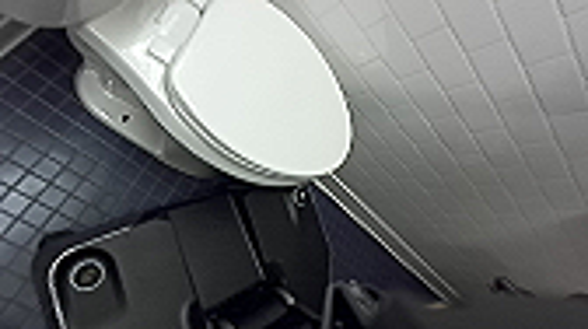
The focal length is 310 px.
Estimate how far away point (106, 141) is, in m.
0.866
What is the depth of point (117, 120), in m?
0.874
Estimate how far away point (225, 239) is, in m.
0.782
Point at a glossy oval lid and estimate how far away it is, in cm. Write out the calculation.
Pixel: (253, 89)
Edge pixels: (198, 28), (336, 167)
Apparent size = √((336 - 198)² + (167 - 28)²) = 196 px
Actual size ≈ 40.8 cm
Depth = focal length · actual size / apparent size = 310 · 40.8 / 196 = 64.5 cm
